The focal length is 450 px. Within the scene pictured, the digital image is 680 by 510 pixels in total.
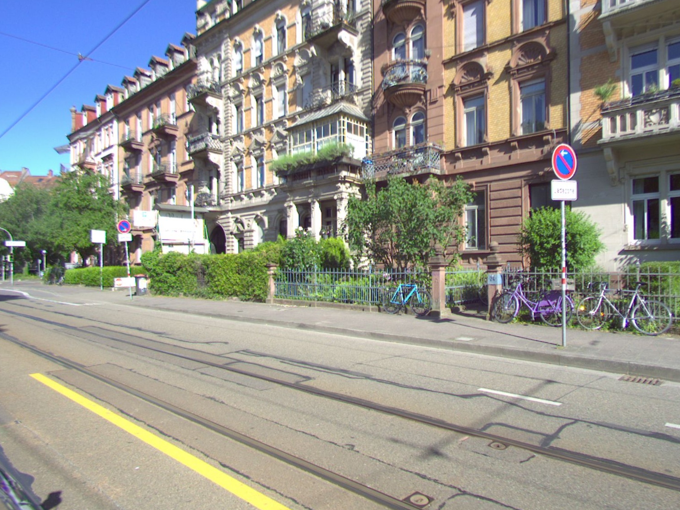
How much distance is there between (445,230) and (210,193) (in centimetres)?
2341

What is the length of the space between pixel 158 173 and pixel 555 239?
32.3 meters

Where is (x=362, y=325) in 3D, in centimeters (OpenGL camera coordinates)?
(56, -169, -1112)

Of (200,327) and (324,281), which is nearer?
(200,327)

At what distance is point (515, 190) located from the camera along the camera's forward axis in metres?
16.5

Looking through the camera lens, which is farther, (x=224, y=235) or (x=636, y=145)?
(x=224, y=235)

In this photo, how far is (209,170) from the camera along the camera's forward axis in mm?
31809

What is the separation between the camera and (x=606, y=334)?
27.7ft

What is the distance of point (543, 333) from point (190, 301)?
15.4m

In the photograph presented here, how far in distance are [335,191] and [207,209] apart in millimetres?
13198

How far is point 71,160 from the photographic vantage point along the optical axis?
53074 mm

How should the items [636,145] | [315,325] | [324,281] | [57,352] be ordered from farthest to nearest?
[324,281] > [636,145] > [315,325] > [57,352]

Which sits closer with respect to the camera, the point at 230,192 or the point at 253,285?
the point at 253,285

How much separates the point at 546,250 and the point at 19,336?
12144 millimetres

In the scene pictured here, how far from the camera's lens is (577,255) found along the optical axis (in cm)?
1036

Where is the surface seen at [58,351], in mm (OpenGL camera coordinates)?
(-5122, -1714, -8587)

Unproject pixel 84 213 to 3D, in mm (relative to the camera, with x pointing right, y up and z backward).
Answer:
(-20849, 3315, -38462)

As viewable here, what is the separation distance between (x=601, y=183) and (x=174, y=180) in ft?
98.4

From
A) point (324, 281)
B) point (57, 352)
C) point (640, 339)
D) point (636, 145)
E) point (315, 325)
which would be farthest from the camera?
point (324, 281)

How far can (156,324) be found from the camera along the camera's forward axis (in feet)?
42.2

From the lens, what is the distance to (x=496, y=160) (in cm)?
1707

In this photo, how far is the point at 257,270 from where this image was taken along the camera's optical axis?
17.3 meters

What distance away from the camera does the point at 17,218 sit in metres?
62.1
